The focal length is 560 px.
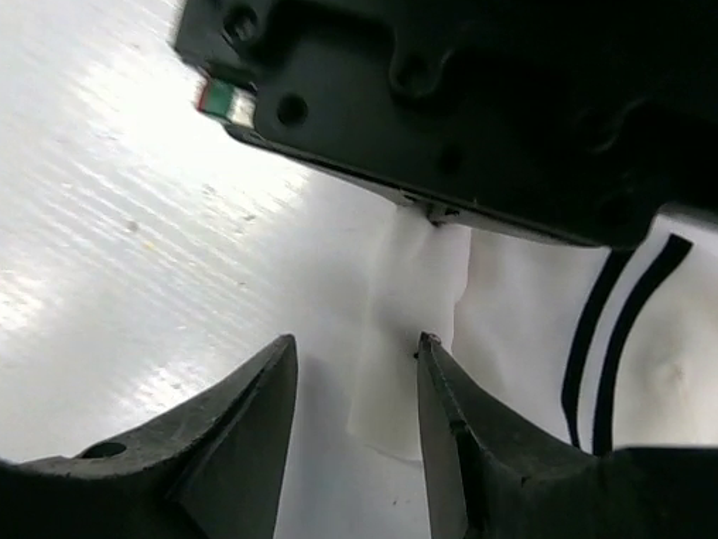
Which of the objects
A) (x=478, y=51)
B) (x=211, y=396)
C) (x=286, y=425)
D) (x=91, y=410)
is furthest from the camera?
(x=91, y=410)

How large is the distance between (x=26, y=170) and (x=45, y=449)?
8.1cm

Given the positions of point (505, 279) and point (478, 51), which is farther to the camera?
point (505, 279)

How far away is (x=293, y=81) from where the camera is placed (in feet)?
0.220

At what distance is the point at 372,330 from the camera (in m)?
0.167

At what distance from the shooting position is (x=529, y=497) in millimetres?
42

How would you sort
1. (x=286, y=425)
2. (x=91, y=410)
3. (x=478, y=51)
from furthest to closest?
(x=91, y=410)
(x=286, y=425)
(x=478, y=51)

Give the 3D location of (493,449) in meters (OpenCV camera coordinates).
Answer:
(0.018, 0.025, 0.075)

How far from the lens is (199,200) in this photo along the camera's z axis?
0.548 ft

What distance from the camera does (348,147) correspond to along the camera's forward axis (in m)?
0.067

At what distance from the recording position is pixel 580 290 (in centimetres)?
17.3

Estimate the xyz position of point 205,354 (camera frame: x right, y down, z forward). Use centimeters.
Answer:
(-4.5, 2.5, 16.4)

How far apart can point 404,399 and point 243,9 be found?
0.411 feet

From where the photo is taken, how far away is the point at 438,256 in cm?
16.7

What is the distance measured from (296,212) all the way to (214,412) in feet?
0.285

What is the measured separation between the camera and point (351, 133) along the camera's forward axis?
67 mm

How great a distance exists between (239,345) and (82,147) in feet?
0.244

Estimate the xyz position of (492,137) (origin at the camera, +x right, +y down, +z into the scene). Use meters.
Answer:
(0.016, -0.015, 0.065)

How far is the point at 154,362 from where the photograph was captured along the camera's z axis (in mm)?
163

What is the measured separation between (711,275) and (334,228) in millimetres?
124

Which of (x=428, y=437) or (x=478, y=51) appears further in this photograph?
(x=428, y=437)

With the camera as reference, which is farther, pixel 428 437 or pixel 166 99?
pixel 166 99

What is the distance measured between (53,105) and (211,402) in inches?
4.66
